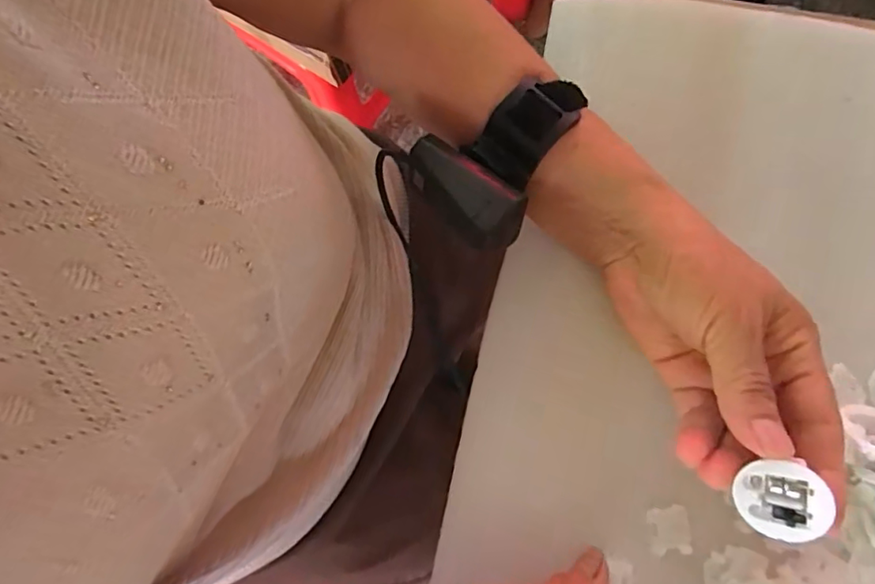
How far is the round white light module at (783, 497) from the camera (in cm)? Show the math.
Endpoints: (732, 502), (835, 502)
Physical size ~ 4.0 cm
Size in the image = 835 - 732 = 103 px
Focal length ~ 530 px
Distance from the camera = focal length * physical size / size in the image = 530 * 4.0 / 103 = 20.6 cm
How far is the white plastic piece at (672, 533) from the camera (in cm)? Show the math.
Endpoints: (665, 507), (665, 555)
Physical size ~ 2.4 cm
Size in the image = 555 - 507 = 48 px
Distance from the camera = focal length * physical size / size in the image = 530 * 2.4 / 48 = 26.5 cm
